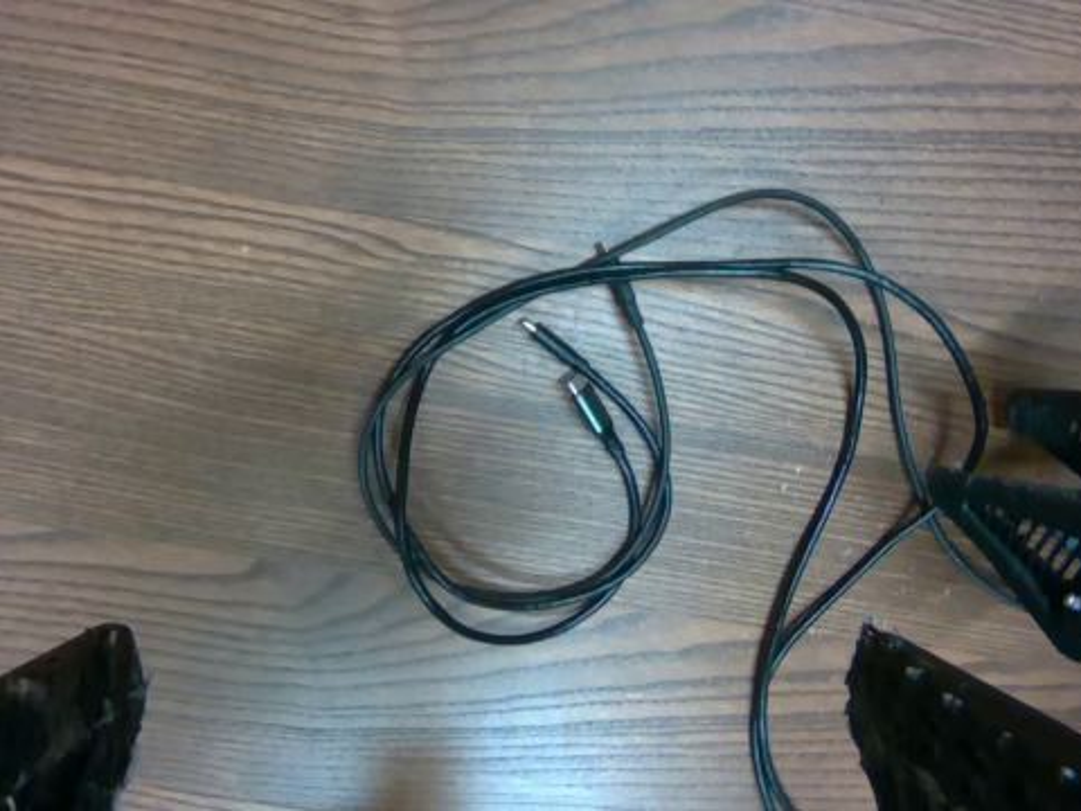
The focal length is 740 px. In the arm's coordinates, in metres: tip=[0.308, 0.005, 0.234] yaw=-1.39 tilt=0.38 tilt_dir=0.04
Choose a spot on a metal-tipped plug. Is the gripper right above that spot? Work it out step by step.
Metal-tipped plug: pixel (584, 395)
Spot straight below the gripper: (473, 440)
Offset right in the image ≈ 0.050 m
Offset up in the image ≈ 0.021 m
Image right, in the arm's axes = (cos(yaw), sin(yaw)) = (cos(-1.39), sin(-1.39)) = (0.180, -0.984)
Image up, in the arm's axes = (-sin(yaw), cos(yaw)) = (0.984, 0.180)
Move = offset right × image right + offset up × image up = 0.050 × (0.180, -0.984) + 0.021 × (0.984, 0.180) = (0.030, -0.045) m
Goal = tip + move = (0.308, 0.005) + (0.030, -0.045) = (0.338, -0.040) m
Length of the move = √(0.030² + (-0.045)²) = 0.054 m
Lined up (within 0.02 m)? 0.054 ≥ 0.02, so no
